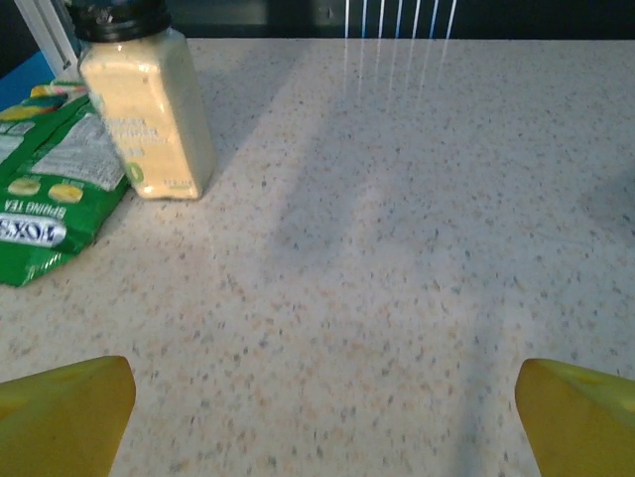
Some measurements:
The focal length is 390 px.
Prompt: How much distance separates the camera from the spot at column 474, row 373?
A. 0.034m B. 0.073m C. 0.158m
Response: C

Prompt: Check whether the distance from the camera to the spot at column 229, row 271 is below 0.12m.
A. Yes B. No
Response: B

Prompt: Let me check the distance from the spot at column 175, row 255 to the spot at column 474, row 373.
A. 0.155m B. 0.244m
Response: A

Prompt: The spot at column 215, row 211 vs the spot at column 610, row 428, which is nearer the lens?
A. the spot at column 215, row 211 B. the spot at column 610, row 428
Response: B

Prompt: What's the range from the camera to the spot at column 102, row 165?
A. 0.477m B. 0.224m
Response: B

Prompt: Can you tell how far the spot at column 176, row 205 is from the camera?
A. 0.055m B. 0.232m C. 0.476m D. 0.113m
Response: B

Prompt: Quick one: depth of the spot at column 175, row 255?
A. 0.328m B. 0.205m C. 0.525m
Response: B

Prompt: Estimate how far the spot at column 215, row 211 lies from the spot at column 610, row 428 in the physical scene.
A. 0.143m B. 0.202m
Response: B

